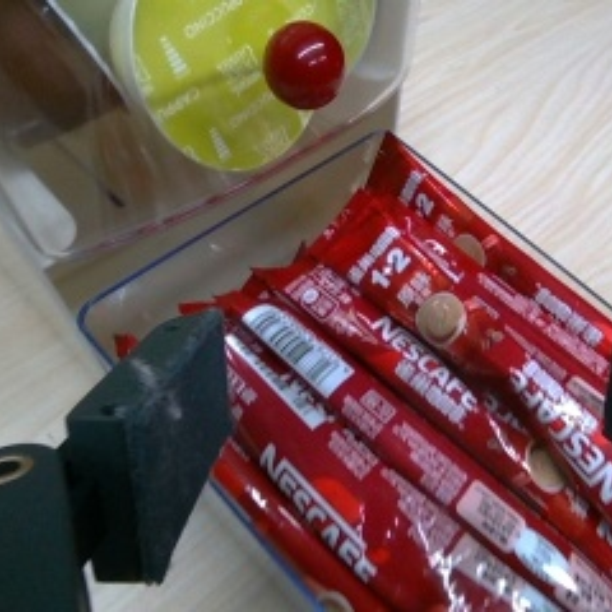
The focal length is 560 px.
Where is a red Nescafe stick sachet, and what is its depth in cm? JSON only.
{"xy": [409, 552], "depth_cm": 12.5}
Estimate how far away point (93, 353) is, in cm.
14.7
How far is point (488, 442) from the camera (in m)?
0.151
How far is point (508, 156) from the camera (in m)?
0.323
